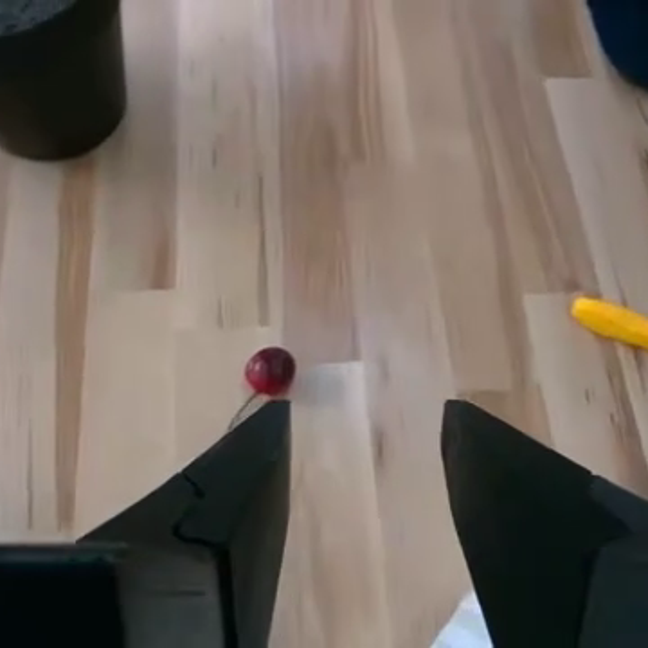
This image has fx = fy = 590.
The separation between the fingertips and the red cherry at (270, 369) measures 15.9cm.
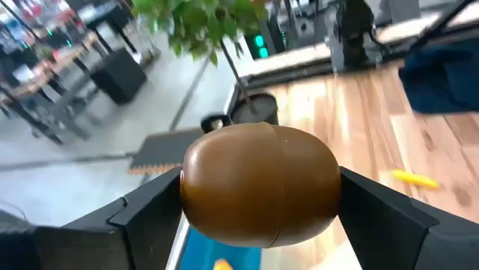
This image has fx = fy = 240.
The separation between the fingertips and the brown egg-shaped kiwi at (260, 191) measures 3.2cm.
